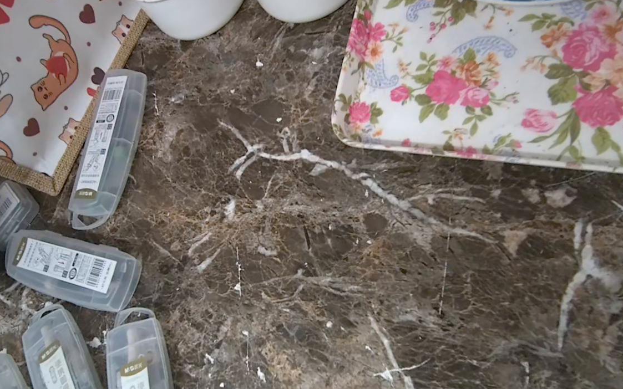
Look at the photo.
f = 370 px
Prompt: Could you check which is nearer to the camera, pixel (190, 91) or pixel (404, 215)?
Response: pixel (404, 215)

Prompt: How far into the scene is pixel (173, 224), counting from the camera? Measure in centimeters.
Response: 30.5

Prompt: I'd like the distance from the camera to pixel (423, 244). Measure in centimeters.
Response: 23.9

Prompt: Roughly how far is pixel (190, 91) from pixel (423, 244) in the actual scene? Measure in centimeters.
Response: 24.0

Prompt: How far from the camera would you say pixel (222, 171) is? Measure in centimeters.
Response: 30.6

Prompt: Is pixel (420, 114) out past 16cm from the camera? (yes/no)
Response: Yes.

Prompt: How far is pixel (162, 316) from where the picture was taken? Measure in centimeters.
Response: 28.0

